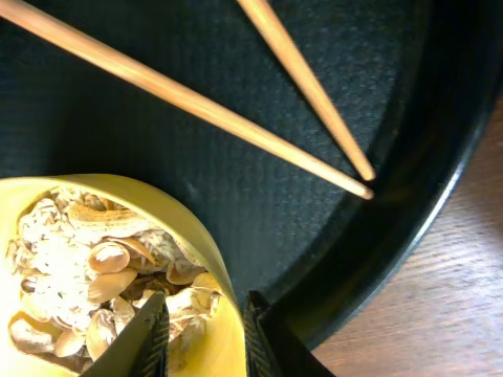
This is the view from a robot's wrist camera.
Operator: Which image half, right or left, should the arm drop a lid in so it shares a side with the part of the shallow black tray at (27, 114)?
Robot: left
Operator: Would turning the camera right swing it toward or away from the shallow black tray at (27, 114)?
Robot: away from
